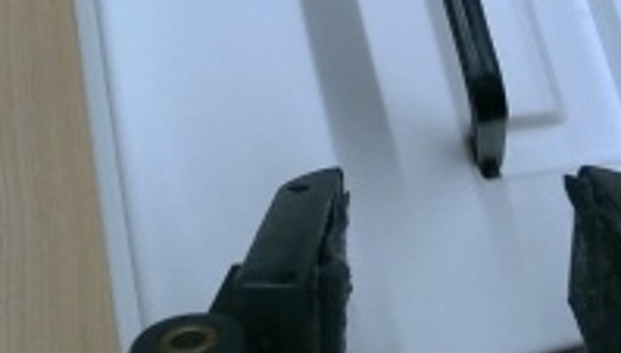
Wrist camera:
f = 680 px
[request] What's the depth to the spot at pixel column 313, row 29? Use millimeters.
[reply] About 172 millimetres.
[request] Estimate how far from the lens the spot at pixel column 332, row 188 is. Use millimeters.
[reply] Looks like 97 millimetres.
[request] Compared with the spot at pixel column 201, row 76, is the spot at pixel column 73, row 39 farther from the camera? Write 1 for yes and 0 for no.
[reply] 1
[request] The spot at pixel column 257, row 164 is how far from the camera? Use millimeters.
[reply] I'd say 158 millimetres.
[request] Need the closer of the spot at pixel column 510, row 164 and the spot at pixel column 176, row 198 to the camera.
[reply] Closer: the spot at pixel column 176, row 198
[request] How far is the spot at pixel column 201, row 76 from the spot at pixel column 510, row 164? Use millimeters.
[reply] 81 millimetres
